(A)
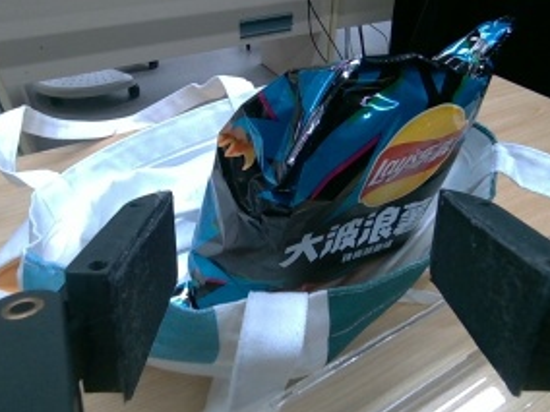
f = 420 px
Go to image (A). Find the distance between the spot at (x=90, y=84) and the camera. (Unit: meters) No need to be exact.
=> 1.69 m
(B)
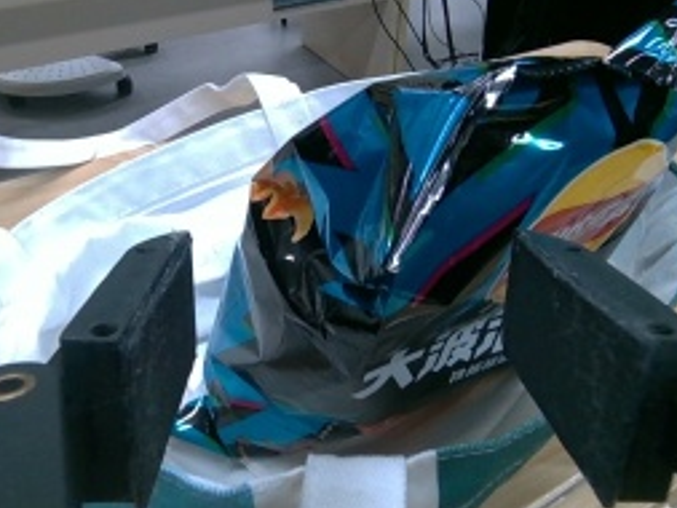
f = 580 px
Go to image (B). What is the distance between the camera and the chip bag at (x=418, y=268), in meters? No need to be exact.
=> 0.13 m
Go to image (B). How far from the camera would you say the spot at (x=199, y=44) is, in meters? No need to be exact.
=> 2.05 m
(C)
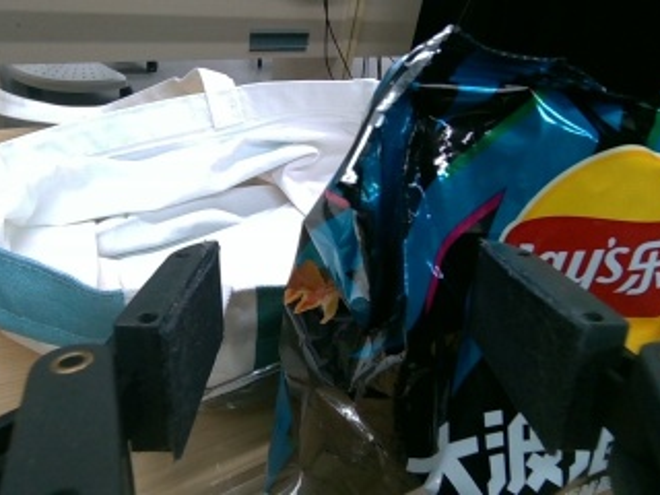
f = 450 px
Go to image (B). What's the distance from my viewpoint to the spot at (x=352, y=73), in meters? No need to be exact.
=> 1.82 m
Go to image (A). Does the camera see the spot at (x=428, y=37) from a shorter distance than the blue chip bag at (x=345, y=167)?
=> no
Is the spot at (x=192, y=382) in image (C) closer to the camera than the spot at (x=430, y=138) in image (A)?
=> yes
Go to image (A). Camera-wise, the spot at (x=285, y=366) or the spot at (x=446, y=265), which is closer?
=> the spot at (x=446, y=265)
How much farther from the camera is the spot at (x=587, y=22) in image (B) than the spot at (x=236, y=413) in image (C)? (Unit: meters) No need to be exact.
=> 1.26 m
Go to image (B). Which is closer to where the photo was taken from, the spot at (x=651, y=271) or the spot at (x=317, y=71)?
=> the spot at (x=651, y=271)
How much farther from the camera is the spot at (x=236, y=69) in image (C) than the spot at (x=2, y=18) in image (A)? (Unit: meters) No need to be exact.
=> 0.94 m
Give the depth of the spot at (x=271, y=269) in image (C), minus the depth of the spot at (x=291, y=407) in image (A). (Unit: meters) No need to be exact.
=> 0.06 m
